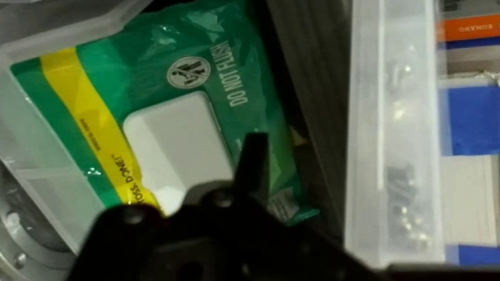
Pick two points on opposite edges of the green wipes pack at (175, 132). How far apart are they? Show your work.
Physical span ≈ 14.3 cm
Endpoints: (77, 164), (277, 99)
Span in pixels = √((277 − 77)² + (164 − 99)²) = 210 px
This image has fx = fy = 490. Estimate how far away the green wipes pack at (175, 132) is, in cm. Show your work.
Distance = focal length × physical span ÷ span in pixels = 490 × 14.3 ÷ 210 = 33.4 cm
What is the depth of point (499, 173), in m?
0.312
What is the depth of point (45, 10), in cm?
28.4
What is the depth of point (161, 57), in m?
0.322
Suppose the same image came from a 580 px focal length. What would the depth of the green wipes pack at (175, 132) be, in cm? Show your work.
Distance = focal length × physical span ÷ span in pixels = 580 × 14.3 ÷ 210 = 39.5 cm
